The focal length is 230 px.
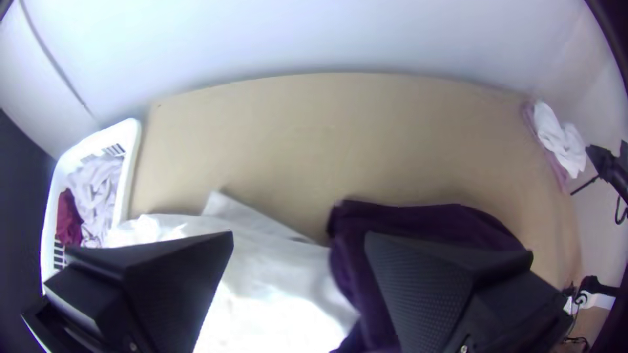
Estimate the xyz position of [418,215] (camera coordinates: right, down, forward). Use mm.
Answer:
(173, 50, 290)

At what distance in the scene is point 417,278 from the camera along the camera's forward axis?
0.209ft

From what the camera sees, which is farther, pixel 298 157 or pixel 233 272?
pixel 298 157

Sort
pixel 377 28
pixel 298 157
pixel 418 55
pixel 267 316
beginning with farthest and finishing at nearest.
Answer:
pixel 418 55, pixel 377 28, pixel 298 157, pixel 267 316

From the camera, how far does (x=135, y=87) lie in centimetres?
47.8

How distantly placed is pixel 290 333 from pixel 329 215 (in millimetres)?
171

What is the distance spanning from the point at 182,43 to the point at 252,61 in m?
0.18

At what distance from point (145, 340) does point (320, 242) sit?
0.873ft

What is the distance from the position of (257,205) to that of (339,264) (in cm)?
13.9

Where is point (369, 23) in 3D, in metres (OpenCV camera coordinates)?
(0.168, -0.367, 0.415)

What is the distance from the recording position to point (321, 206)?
12.35 inches

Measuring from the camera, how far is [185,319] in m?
0.06

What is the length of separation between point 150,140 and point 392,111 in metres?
0.47

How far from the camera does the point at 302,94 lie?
401 millimetres

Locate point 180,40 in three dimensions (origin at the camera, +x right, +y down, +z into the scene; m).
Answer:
(-0.273, -0.326, 0.399)

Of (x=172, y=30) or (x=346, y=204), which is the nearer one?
(x=346, y=204)

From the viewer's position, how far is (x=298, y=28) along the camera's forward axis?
424 millimetres

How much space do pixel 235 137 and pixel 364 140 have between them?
21.5cm

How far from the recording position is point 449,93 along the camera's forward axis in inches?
16.61

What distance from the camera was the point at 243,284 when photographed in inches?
10.62

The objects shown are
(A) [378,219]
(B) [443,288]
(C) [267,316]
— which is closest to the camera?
(B) [443,288]

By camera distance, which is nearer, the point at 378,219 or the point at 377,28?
the point at 378,219

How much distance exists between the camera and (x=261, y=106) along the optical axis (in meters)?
0.39
